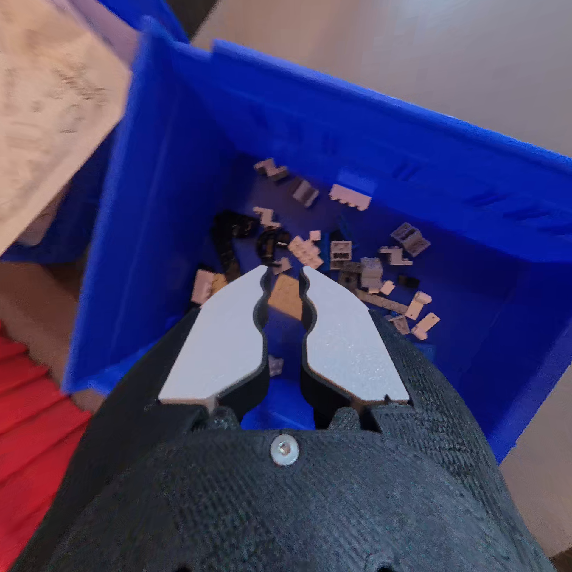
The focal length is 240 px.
Q: Work out how far the surface at [193, 296] is from the camera's viewpoint. Roughly is fine.
A: ~9 inches.
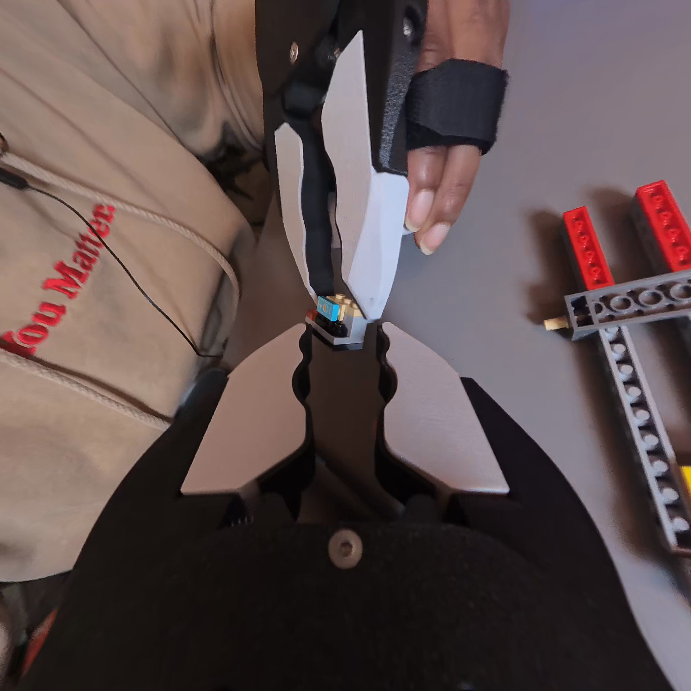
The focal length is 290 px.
Q: Work out how far the surface at [292, 349] is from the camera's viewpoint. Roughly is fine.
A: ~4 inches.
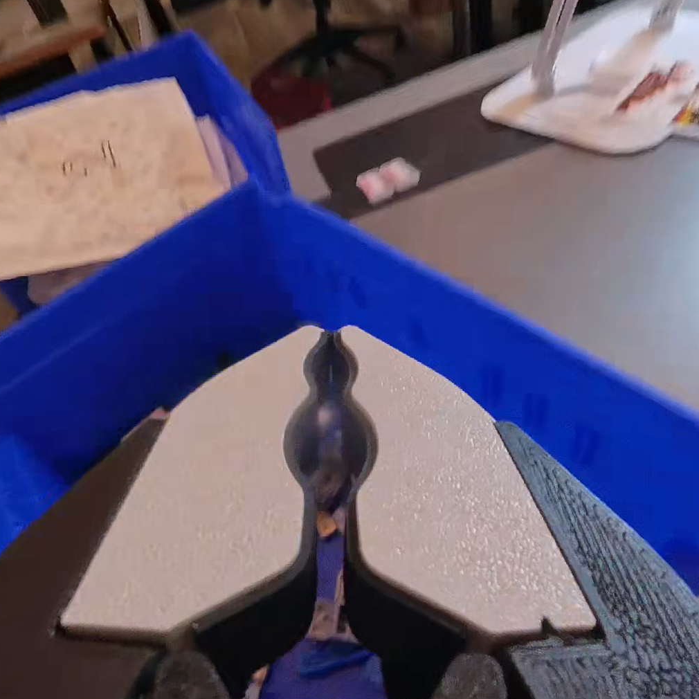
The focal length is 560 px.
Q: Work out how far the surface at [21, 260] is from the camera's viewpoint. Roughly is fine.
A: ~14 inches.
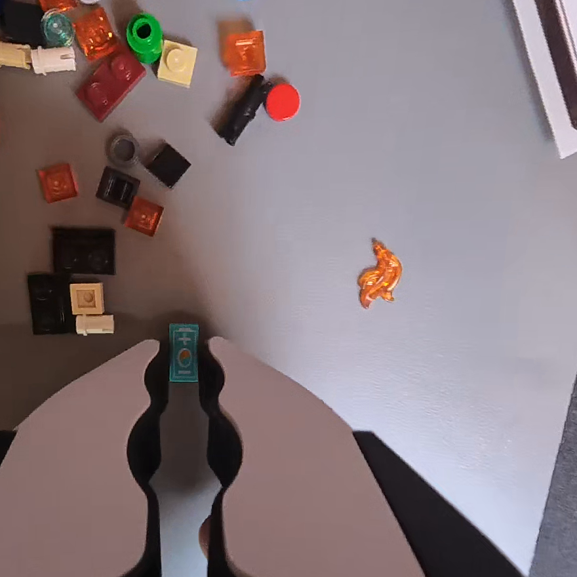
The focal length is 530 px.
Q: Work out how far the surface at [172, 351] is from the camera's viewpoint. Roughly is fine.
A: ~6 inches.
